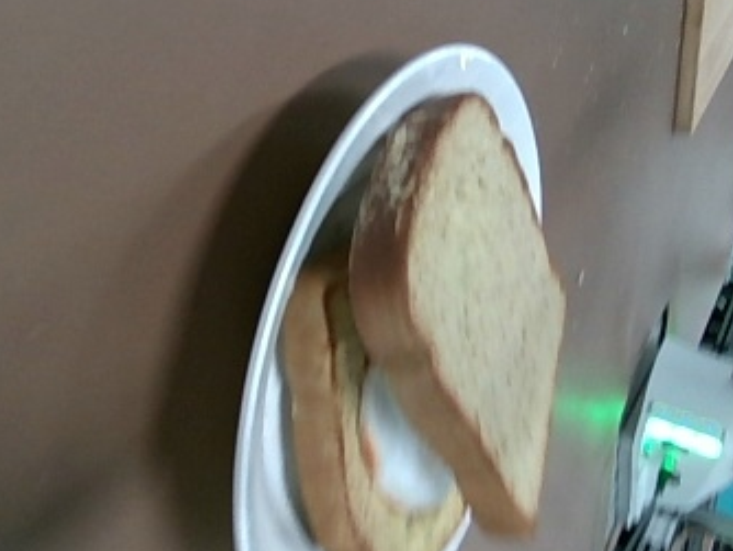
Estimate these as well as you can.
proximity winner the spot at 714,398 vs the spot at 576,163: The spot at 576,163.
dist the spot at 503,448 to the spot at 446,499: 6.8 cm.
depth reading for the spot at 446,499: 34.8 cm.
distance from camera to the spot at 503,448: 29.0 cm.
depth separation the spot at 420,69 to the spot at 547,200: 25.5 cm.
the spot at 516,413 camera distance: 30.3 cm.
